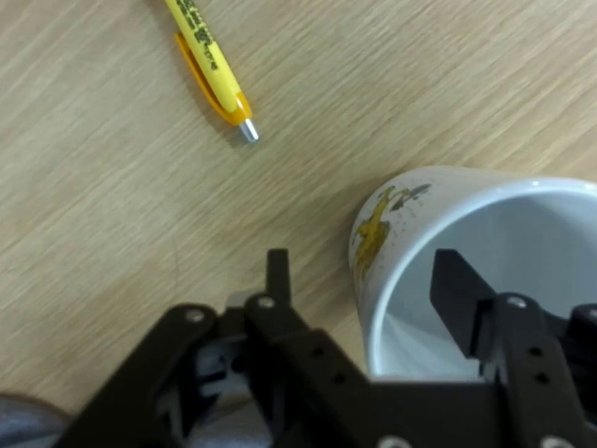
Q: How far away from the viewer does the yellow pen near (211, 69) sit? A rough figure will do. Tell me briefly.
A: Around 7 inches.
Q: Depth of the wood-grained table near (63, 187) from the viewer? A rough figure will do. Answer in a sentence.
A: It's roughly 8 inches from the lens.
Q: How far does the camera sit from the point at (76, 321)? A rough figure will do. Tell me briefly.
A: Roughly 8 inches from the viewpoint.
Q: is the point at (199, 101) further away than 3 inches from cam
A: Yes
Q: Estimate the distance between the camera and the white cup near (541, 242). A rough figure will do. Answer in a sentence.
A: The camera is 8 inches from the white cup near (541, 242).
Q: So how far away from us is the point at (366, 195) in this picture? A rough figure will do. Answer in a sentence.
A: I'd say 8 inches.
